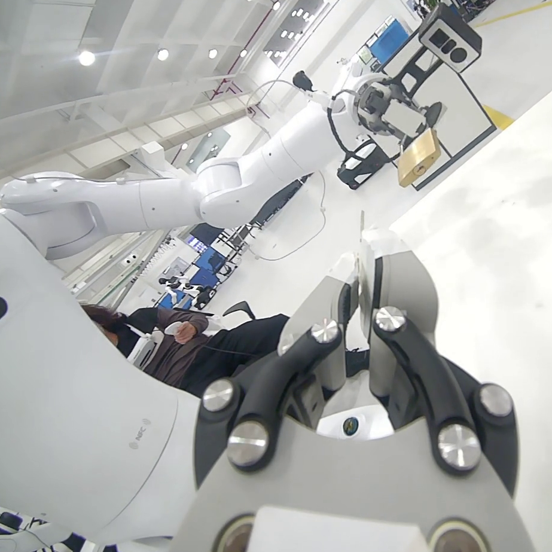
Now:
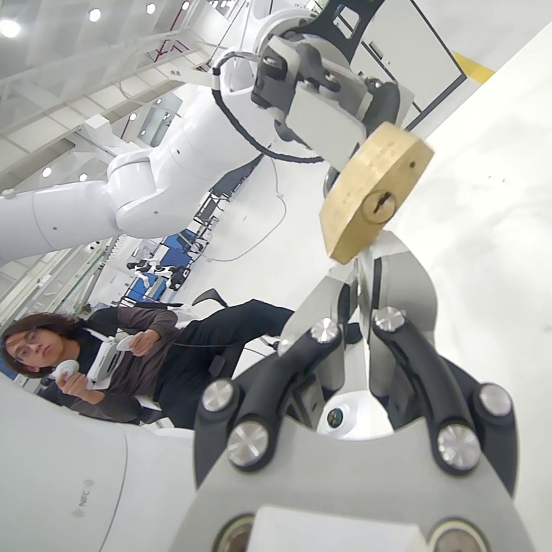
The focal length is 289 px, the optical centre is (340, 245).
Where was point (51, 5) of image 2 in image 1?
[127, 42]
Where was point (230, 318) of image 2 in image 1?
[257, 329]
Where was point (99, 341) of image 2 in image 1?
[137, 336]
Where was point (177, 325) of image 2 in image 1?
[206, 332]
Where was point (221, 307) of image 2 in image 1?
[249, 319]
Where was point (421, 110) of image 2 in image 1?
[452, 156]
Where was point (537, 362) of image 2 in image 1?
[532, 330]
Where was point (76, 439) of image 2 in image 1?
[140, 385]
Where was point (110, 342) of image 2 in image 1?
[146, 338]
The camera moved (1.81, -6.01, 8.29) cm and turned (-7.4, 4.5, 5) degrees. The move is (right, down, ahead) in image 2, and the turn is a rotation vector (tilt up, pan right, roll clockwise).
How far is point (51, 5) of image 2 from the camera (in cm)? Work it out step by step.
In image 1: (127, 42)
Lens distortion: too large to triangulate
Depth by eye ~ 287.0 cm
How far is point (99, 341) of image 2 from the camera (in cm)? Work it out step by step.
In image 1: (137, 336)
Lens distortion: too large to triangulate
Depth by eye ~ 112.0 cm
